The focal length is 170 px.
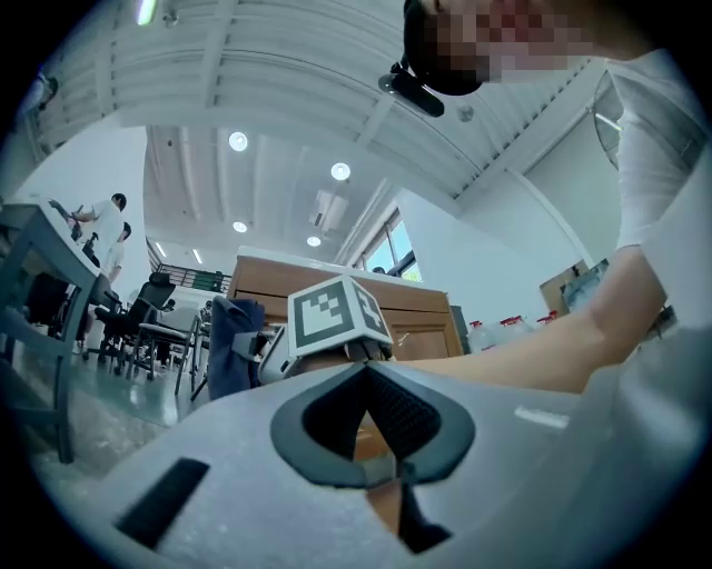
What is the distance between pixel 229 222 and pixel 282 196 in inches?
105.92

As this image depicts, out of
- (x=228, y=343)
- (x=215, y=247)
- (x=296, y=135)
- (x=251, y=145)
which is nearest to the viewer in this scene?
(x=228, y=343)

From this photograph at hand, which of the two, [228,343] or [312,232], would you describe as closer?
[228,343]

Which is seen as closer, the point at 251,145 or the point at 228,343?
the point at 228,343

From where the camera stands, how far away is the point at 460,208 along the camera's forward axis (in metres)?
2.515

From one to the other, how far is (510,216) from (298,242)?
23.970ft

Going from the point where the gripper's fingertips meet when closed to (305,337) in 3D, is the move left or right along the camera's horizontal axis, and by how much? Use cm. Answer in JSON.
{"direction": "left", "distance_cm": 5.3}

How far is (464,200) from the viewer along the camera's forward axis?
2434mm

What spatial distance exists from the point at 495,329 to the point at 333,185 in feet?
18.292

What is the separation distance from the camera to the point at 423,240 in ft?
10.968

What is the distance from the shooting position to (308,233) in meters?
6.771

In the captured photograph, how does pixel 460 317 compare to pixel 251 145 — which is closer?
pixel 460 317

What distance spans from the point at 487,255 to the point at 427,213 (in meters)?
1.620

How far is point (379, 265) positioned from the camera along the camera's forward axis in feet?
17.450

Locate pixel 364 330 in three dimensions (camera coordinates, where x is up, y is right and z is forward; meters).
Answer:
(-0.037, 0.003, 0.126)

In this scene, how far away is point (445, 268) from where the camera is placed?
2785 mm

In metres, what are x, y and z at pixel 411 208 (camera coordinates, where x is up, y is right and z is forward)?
(1.791, 1.225, 3.789)

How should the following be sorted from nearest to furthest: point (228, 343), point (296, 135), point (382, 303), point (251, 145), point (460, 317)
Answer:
1. point (228, 343)
2. point (382, 303)
3. point (296, 135)
4. point (460, 317)
5. point (251, 145)

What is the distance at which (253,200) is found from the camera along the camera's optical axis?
5188 mm

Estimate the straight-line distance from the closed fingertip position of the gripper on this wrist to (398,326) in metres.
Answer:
0.277

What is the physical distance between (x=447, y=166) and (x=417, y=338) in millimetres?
2747

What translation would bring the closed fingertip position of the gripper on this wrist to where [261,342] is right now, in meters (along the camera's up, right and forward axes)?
(-0.012, -0.113, 0.049)

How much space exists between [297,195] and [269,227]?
2024 mm

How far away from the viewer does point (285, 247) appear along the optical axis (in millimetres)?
7129

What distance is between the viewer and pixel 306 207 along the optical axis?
18.848 ft

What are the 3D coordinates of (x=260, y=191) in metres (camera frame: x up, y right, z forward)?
(3.171, -3.482, 4.959)

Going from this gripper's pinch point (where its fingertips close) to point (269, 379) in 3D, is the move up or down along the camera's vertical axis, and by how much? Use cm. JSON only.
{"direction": "down", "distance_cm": 3.1}
